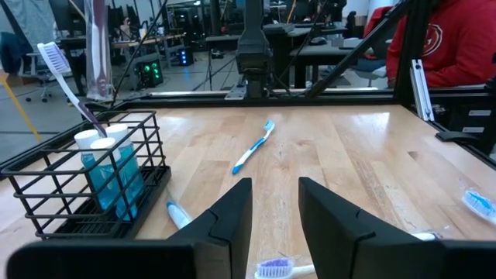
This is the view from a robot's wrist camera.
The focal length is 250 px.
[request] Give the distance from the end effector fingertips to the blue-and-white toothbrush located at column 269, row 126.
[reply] Distance from the claw tips to the blue-and-white toothbrush located at column 269, row 126 is estimated at 40.7 cm.
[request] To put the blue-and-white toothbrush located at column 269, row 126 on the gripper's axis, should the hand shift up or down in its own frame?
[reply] To aim directly at the blue-and-white toothbrush located at column 269, row 126, the end effector must shift, in its own frame, down.
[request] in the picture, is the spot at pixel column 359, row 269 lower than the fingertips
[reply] Yes.
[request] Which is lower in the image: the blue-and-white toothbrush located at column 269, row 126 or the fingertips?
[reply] In the image, the fingertips appear lower than the blue-and-white toothbrush located at column 269, row 126.
